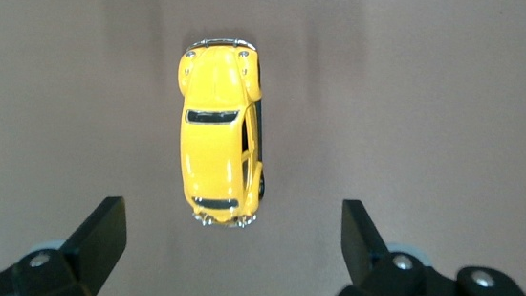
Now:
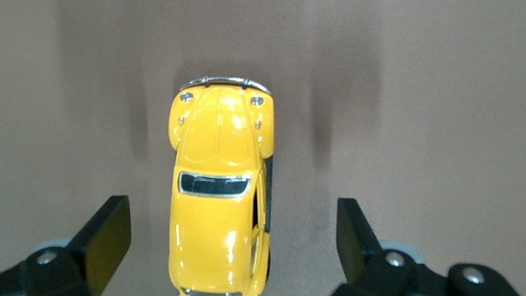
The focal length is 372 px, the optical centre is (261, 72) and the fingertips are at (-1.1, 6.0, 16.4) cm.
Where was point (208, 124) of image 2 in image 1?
[207, 73]
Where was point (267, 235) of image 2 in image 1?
[259, 162]
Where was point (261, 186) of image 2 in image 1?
[250, 120]
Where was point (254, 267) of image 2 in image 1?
[248, 182]
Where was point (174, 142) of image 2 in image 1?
[182, 89]
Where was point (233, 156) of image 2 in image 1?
[226, 96]
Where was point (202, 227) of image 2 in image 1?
[204, 148]
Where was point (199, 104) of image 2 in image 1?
[200, 59]
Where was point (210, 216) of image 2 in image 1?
[209, 140]
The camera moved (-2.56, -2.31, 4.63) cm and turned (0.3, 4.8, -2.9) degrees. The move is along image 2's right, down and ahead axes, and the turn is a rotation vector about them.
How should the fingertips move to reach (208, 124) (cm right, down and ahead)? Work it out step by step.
In image 1: (207, 73)
Lens distortion: small
Without the rotation = (207, 73) rotated by (-0.3, -4.8, 2.9) degrees = (175, 71)
Shift in y = 71 - 124 = -53 px
Pixels from centre = 71 - 72 = -1 px
Depth = (focal length · move down - pixels from centre · move ahead) / shift = (372 · (-2.31) - (-1) · 4.63) / (-53) = (-859.32 - (-4.63)) / (-53) = -854.69 / (-53) = 16.1 cm
Right of the camera = (x - centre x) · depth / focal length = (208 - 261) · 16.1 / 372 = -2.3 cm
Down from the camera = (y - centre y) · depth / focal length = (124 - 72) · 16.1 / 372 = 2.3 cm
Offset = (right, down, depth) - fingertips = (-2.3, 2.3, 16.1) - (-1.1, 6.0, 16.4) = (-1.2, -3.7, -0.3) cm
If I closed now, would that point be between the fingertips? no
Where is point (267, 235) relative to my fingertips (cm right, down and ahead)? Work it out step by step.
In image 1: (259, 162)
Lens distortion: small
Without the rotation = (259, 162) rotated by (-0.3, -4.8, 2.9) degrees = (223, 163)
Shift in y = 163 - 235 = -72 px
Pixels from centre = 163 - 72 = 91 px
Depth = (focal length · move down - pixels from centre · move ahead) / shift = (372 · (-2.31) - 91 · 4.63) / (-72) = (-859.32 - 421.33) / (-72) = -1280.65 / (-72) = 17.8 cm
Right of the camera = (x - centre x) · depth / focal length = (267 - 261) · 17.8 / 372 = 0.3 cm
Down from the camera = (y - centre y) · depth / focal length = (235 - 72) · 17.8 / 372 = 7.8 cm
Offset = (right, down, depth) - fingertips = (0.3, 7.8, 17.8) - (-1.1, 6.0, 16.4) = (1.4, 1.8, 1.4) cm
If I closed now, would that point be between the fingertips? no
